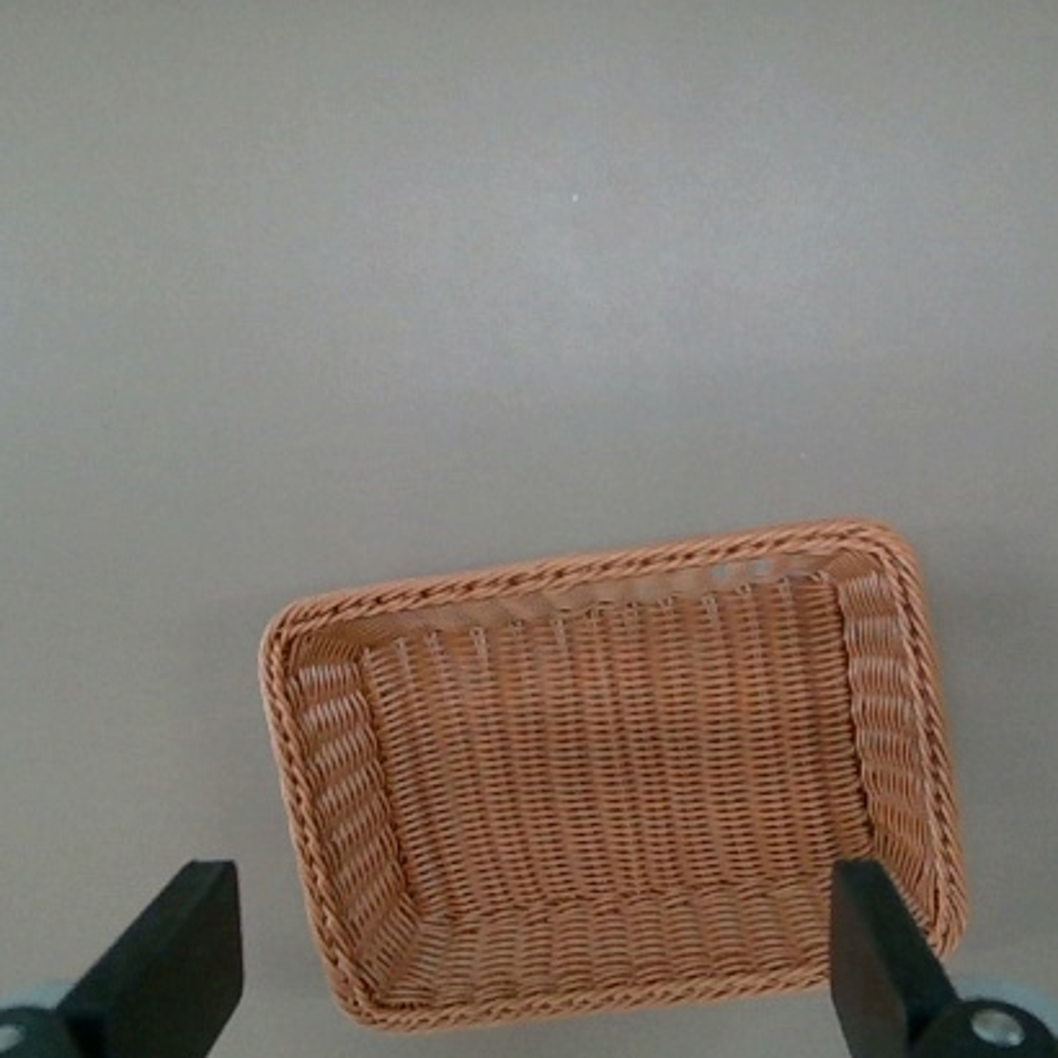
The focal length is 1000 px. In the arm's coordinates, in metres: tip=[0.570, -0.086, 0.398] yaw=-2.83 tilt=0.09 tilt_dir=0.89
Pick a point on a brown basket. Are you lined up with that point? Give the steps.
Brown basket: at (584, 778)
Going straight down, the gripper lands at: (635, 518)
Gap right in the picture ≈ -0.030 m
Gap up in the picture ≈ -0.148 m
Picture right, in the arm's axes = (cos(yaw), sin(yaw)) = (cos(-2.83), sin(-2.83)) = (-0.952, -0.307)
Picture up, in the arm's axes = (-sin(yaw), cos(yaw)) = (0.307, -0.952)
Move = gap right × picture right + gap up × picture up = -0.030 × (-0.952, -0.307) + (-0.148) × (0.307, -0.952) = (-0.017, 0.150) m
New position = tip + move = (0.570, -0.086) + (-0.017, 0.150) = (0.553, 0.064) m
Distance to move = √((-0.017)² + 0.150²) = 0.151 m
Lined up (within 0.02 m)? 0.151 ≥ 0.02, so no
